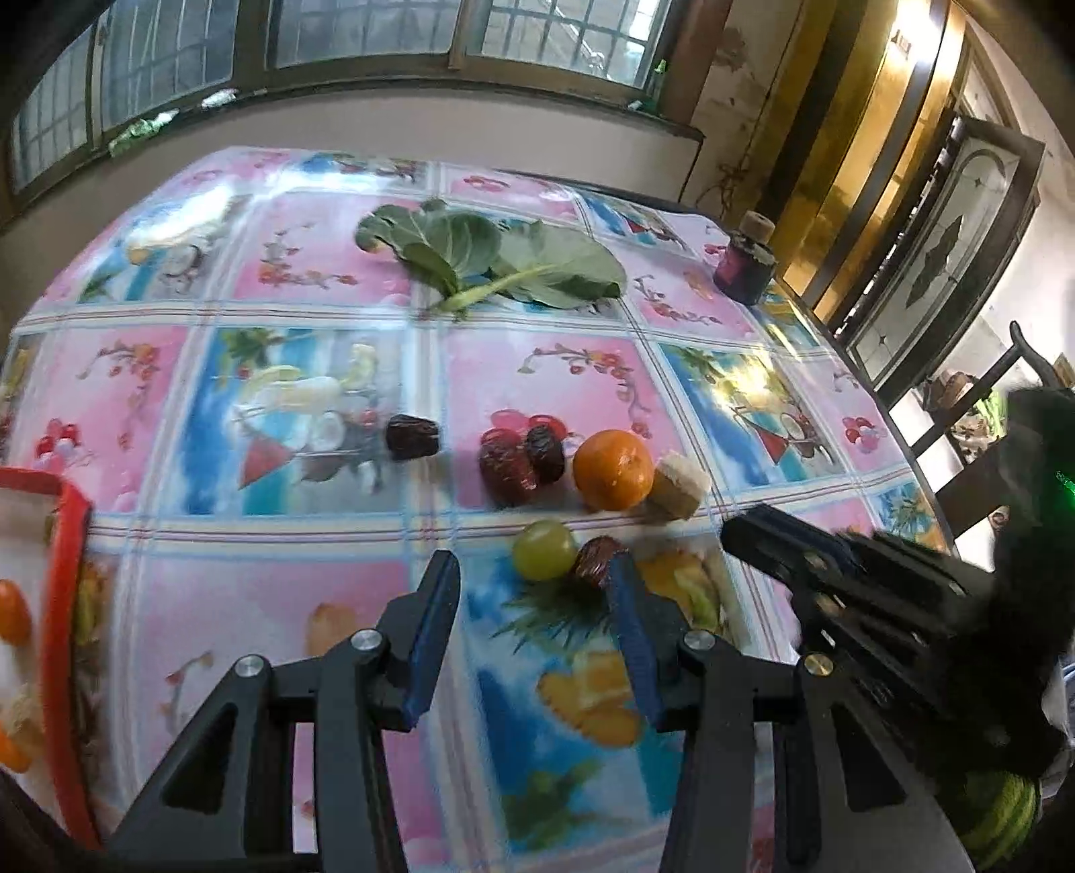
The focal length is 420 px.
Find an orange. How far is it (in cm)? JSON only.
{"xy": [613, 465], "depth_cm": 16.9}
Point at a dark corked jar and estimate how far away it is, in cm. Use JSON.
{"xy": [744, 270], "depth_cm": 34.2}
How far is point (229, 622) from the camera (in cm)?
12.1
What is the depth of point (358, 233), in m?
0.255
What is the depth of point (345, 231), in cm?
25.3
